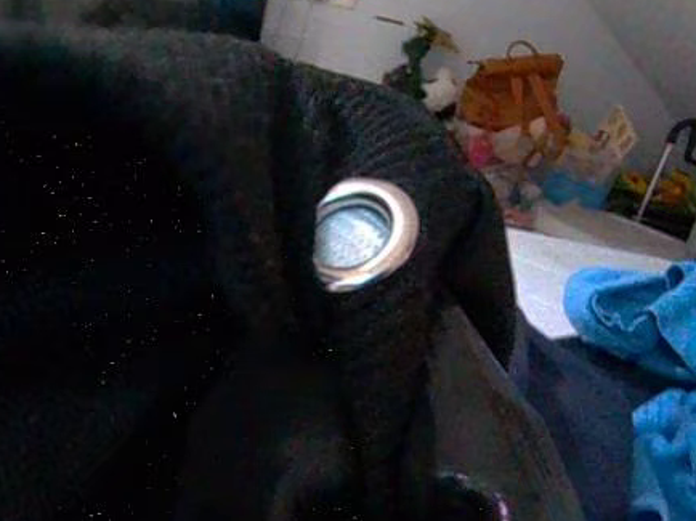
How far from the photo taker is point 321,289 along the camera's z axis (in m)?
0.066

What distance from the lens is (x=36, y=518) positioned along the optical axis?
6.4cm

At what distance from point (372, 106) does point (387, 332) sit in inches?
1.08

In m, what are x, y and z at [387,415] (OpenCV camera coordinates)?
(0.004, 0.015, 0.062)

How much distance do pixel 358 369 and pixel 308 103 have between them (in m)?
0.030

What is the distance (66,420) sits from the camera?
0.067 metres

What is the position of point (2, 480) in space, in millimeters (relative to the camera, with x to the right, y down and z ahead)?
(-35, 23, 64)

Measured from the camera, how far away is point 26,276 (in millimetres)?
67

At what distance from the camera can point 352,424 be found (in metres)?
0.061

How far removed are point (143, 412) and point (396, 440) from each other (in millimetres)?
27

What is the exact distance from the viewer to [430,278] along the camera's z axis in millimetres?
69

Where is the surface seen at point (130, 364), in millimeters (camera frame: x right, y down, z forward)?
(-23, 11, 68)

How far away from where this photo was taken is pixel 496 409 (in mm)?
63

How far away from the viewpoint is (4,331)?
66mm

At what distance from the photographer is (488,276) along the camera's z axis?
8.4 centimetres

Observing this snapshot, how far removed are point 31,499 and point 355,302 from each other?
0.039 meters

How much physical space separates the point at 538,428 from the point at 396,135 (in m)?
0.034

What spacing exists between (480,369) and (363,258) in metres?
0.016
